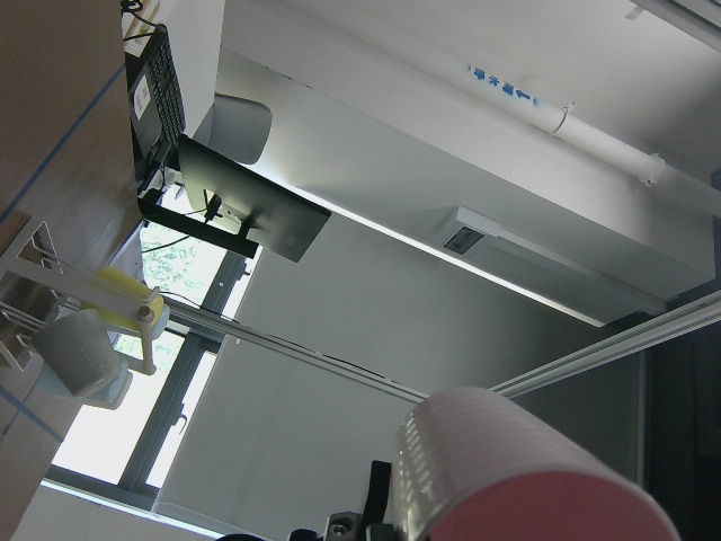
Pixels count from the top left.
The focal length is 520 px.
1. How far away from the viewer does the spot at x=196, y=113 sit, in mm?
It's 1548 mm away.
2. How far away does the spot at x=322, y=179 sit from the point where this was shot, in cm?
It's roughly 280.3 cm from the lens.
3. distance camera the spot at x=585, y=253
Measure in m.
Around 2.730 m.
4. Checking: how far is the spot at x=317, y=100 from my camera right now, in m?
Its depth is about 2.334 m.
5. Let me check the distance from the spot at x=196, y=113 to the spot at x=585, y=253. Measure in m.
Approximately 2.066 m.
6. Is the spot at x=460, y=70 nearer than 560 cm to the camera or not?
Yes
